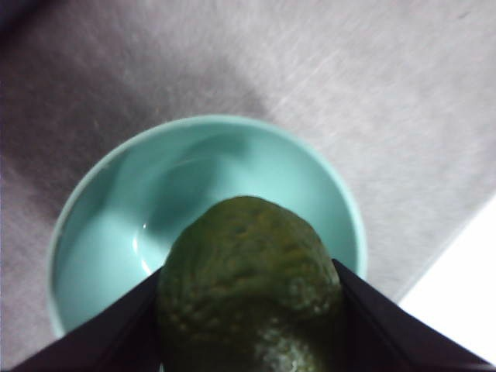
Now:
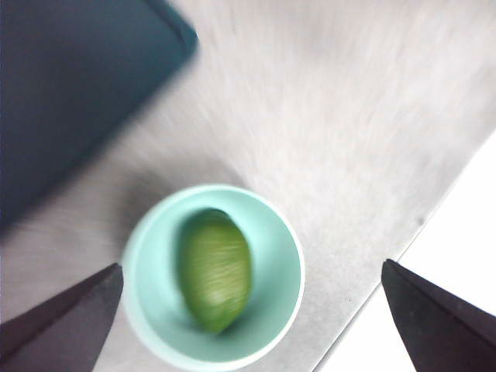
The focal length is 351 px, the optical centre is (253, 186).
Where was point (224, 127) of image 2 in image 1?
[236, 10]
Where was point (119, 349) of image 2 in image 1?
hidden
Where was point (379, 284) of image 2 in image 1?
[430, 260]
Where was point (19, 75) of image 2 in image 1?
out of view
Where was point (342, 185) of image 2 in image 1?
[406, 122]
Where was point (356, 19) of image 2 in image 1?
out of view
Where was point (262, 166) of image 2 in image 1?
[292, 83]
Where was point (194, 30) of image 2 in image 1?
out of view
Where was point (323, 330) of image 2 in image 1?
hidden
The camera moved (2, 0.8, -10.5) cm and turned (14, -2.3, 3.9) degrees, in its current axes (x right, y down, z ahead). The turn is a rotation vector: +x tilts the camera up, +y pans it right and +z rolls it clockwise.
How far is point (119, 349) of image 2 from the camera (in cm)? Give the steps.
Match in image 1: hidden, so can't triangulate
Estimated depth ~ 26.8 cm
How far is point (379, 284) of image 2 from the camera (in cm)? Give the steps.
Match in image 1: (430, 260)
Lens distortion: small
With the camera's turn undone = (430, 260) rotated by (-14, 2.3, -3.9) degrees = (472, 345)
Disparity in x = 472 - 379 = 93 px
Pixels from centre = 472 - 253 = 219 px
Depth = (focal length * move right - pixels from centre * move ahead) / disparity = (351 * 2 - 219 * (-10.5)) / 93 = (702 - (-2299.5)) / 93 = 3001.5 / 93 = 32.3 cm
